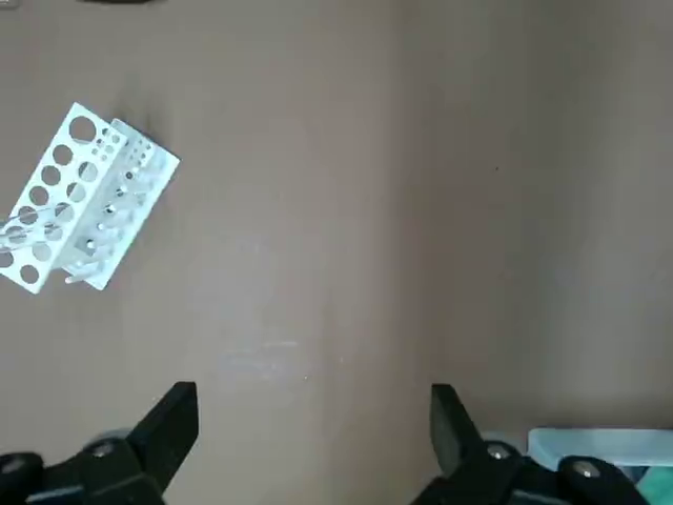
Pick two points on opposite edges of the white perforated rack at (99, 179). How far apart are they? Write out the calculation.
Actual size ≈ 23.9 cm
Edges: (31, 292), (130, 127)
Size in the image = √((130 − 31)² + (292 − 127)²) = 192 px
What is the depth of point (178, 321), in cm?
58.5
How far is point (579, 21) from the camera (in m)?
0.523
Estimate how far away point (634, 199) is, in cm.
55.7
